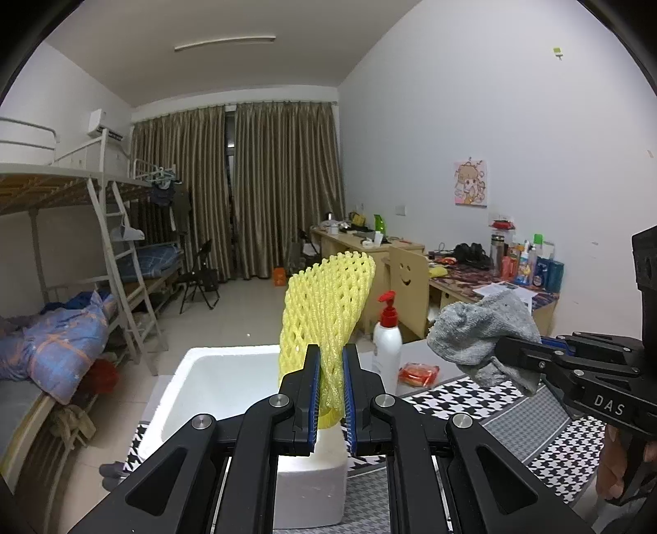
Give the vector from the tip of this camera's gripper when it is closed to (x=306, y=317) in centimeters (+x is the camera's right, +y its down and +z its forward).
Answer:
(-1.3, -1.7, 1.0)

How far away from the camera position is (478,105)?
110.7 cm

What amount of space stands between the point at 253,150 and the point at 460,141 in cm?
289.9

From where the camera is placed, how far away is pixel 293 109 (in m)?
3.184

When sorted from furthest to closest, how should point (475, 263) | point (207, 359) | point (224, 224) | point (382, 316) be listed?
point (224, 224) → point (475, 263) → point (382, 316) → point (207, 359)

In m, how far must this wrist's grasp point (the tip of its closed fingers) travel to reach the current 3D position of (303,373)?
0.034

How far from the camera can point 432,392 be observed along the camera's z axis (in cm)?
42.3

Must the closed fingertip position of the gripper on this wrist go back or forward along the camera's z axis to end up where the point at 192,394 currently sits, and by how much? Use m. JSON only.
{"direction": "forward", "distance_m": 0.105}

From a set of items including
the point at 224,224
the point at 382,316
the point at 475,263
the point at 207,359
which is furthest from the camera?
the point at 224,224

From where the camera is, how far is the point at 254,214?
3.498 m

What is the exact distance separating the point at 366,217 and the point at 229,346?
7.211ft

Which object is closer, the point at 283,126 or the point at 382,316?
the point at 382,316

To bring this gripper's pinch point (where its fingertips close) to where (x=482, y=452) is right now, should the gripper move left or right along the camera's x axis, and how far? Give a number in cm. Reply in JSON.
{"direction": "right", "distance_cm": 4.5}

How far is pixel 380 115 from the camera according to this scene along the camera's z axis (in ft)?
7.586

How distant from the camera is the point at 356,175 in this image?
3199mm

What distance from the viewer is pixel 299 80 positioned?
2955 mm

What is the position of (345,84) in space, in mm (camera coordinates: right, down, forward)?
(225, -3096, 2980)

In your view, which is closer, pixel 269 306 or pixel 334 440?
pixel 334 440

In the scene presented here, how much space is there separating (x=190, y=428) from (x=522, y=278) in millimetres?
1385

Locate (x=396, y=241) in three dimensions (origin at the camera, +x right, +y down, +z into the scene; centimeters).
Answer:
(59.2, -40.0, 222.9)

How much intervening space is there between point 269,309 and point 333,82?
11.851 ft

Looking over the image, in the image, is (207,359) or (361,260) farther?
(207,359)

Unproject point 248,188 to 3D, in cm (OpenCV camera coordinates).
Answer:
(-120.9, -141.8, 337.3)

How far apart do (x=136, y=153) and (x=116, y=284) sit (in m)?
2.941

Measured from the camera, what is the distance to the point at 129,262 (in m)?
2.455

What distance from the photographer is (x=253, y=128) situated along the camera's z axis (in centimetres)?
310.0

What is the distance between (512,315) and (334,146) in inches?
159.08
